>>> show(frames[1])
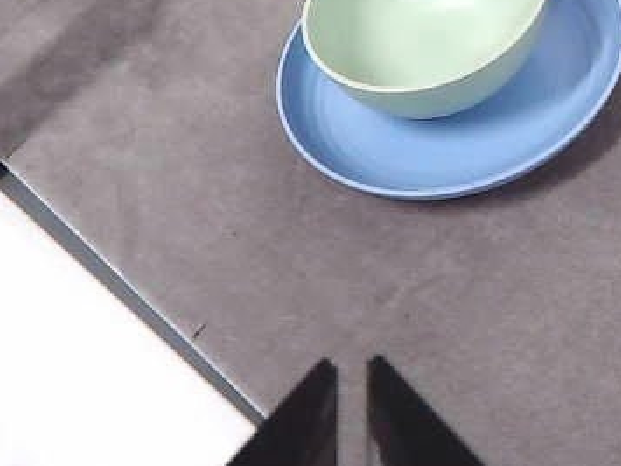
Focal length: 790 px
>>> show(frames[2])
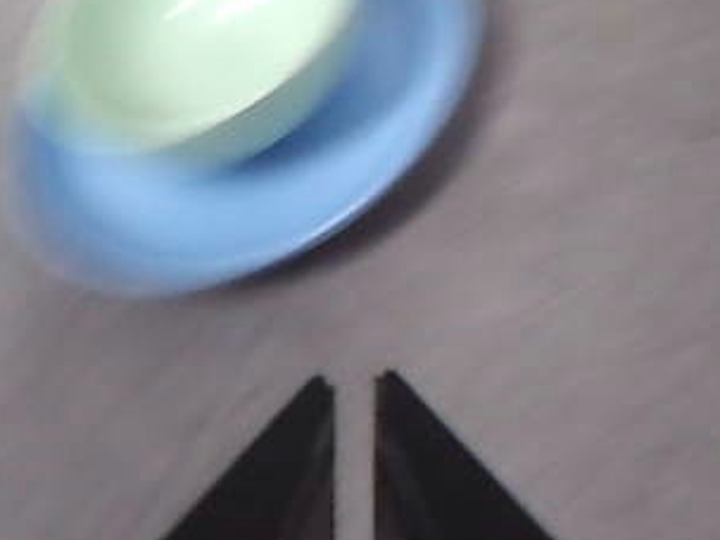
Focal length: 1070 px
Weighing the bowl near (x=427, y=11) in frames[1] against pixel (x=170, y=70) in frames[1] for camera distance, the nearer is the bowl near (x=427, y=11) in frames[1].
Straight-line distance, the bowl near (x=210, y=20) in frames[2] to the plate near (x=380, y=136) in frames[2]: 0.107 metres.
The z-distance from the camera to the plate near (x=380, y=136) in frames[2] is 0.430 metres.
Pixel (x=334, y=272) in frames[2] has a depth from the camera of 0.413 metres.
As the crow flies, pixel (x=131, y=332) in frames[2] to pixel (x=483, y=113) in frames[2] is 0.165 metres.
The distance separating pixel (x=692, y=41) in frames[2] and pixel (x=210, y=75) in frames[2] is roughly 0.205 metres.
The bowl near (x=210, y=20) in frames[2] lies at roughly 0.476 metres from the camera.
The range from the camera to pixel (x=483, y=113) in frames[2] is 0.428 metres.
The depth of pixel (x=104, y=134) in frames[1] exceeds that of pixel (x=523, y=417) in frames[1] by 0.186 metres.
